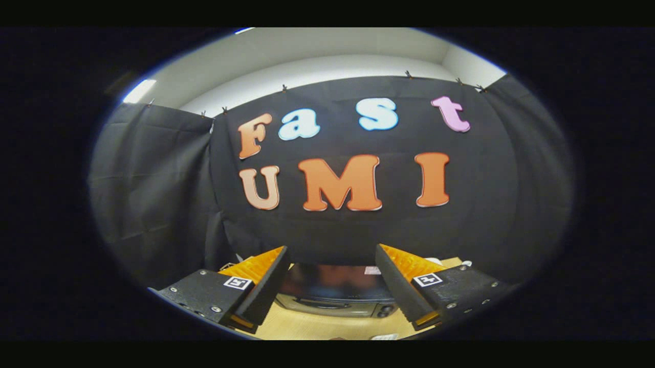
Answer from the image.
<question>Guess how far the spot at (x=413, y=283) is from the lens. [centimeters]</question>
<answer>7.3 cm</answer>
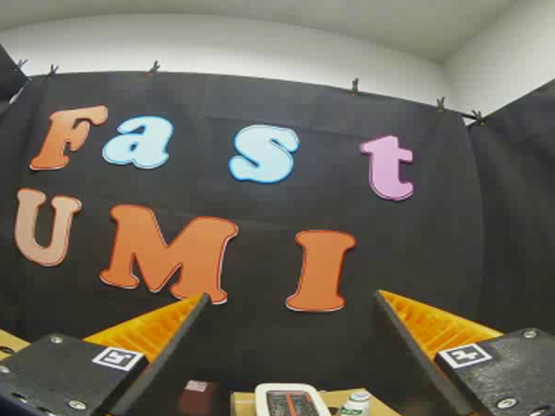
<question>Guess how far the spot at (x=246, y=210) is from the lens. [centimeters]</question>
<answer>80.3 cm</answer>
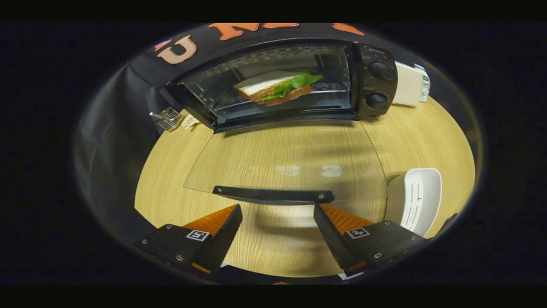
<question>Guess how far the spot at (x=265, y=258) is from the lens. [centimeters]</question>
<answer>16.4 cm</answer>
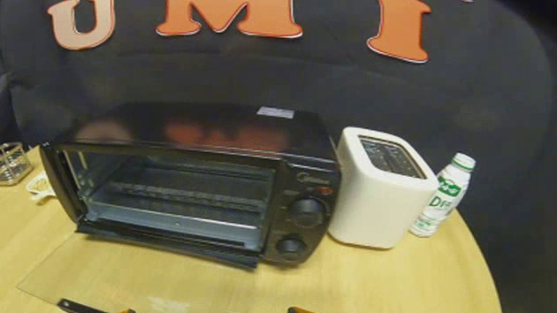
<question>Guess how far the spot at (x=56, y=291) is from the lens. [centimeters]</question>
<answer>27.7 cm</answer>
